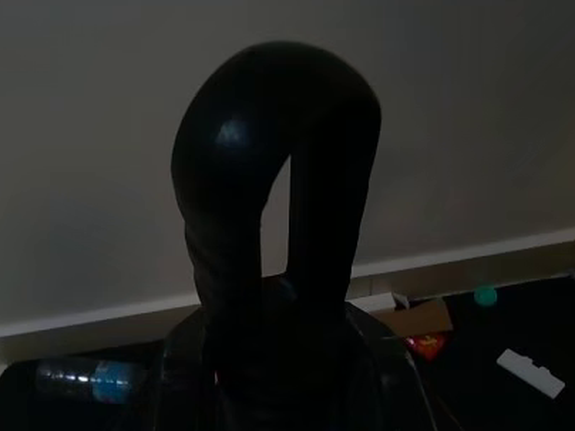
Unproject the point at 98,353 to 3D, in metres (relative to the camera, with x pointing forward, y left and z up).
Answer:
(0.769, 0.260, -0.191)

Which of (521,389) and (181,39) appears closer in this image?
(181,39)

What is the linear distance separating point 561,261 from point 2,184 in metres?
0.667

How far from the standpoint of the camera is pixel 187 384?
0.075 m

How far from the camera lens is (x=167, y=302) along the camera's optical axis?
722 millimetres

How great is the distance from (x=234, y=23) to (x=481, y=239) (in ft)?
1.421

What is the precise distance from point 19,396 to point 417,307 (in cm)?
55.0

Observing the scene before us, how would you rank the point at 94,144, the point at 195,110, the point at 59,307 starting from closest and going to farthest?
1. the point at 195,110
2. the point at 94,144
3. the point at 59,307

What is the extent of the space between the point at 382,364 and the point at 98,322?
27.61 inches

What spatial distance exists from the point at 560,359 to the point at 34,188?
0.635 meters

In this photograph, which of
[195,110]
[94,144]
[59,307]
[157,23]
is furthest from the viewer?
[59,307]

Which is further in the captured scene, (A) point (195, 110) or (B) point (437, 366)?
(B) point (437, 366)

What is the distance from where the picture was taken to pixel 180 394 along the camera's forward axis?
0.237 feet

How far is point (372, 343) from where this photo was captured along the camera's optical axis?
8.5cm

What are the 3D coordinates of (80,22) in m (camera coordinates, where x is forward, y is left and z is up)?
(0.411, 0.148, 0.138)

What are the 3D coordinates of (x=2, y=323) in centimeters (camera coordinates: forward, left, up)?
(71.1, 36.8, -13.9)

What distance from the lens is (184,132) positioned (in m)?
0.071

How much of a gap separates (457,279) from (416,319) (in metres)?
0.074

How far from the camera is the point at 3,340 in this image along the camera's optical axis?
730 millimetres

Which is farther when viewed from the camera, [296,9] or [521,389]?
[521,389]

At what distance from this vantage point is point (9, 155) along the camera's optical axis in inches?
19.38

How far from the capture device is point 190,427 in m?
0.067

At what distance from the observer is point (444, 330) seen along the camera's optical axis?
0.751m
